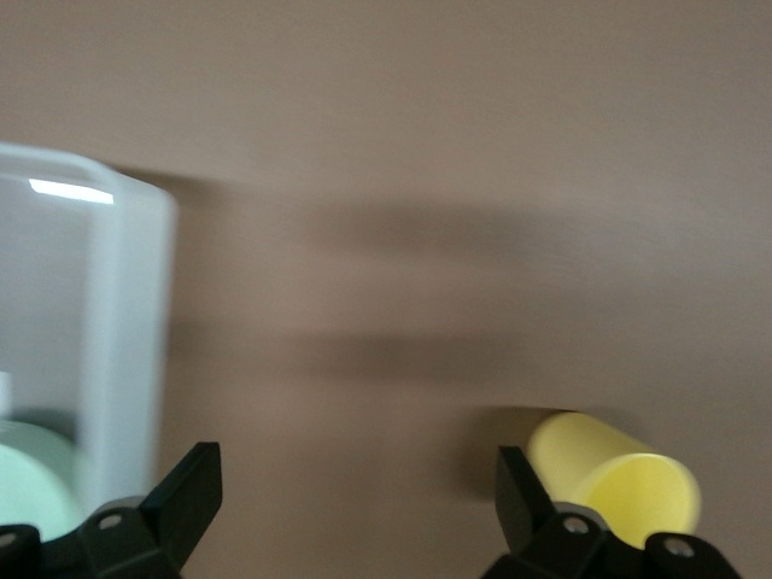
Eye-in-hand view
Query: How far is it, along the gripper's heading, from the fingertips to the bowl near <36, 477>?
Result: 4.4 inches
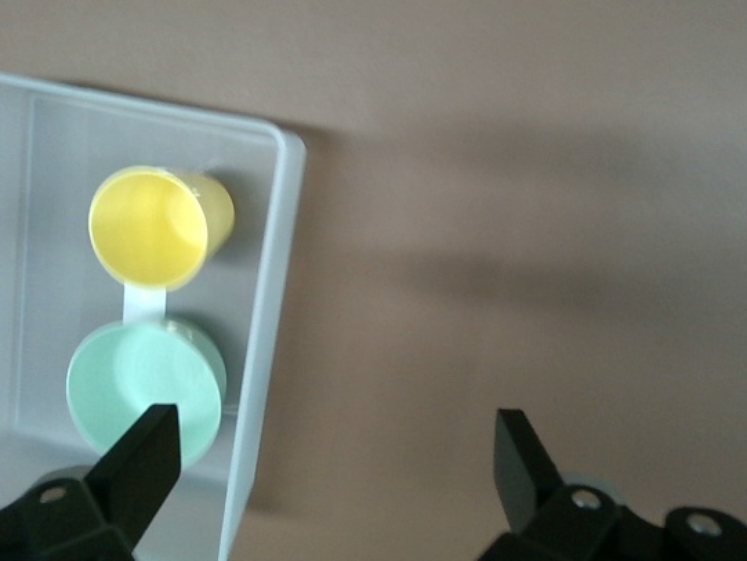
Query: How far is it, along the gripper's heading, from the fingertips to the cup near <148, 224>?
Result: 8.6 inches
